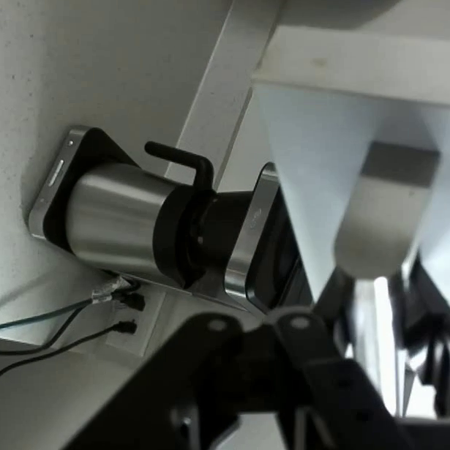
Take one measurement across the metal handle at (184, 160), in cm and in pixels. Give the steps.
Actual size ≈ 9.4 cm
Edge pixels: (160, 143), (213, 181)
Size in the image = √((213 - 160)² + (181 - 143)²) = 65 px
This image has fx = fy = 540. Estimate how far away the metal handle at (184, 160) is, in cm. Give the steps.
Depth = focal length · actual size / size in the image = 540 · 9.4 / 65 = 78.1 cm
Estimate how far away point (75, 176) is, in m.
0.75
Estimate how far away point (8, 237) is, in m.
0.70
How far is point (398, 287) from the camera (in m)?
0.14
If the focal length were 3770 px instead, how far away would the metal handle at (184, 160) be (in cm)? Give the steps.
Depth = focal length · actual size / size in the image = 3770 · 9.4 / 65 = 545.2 cm
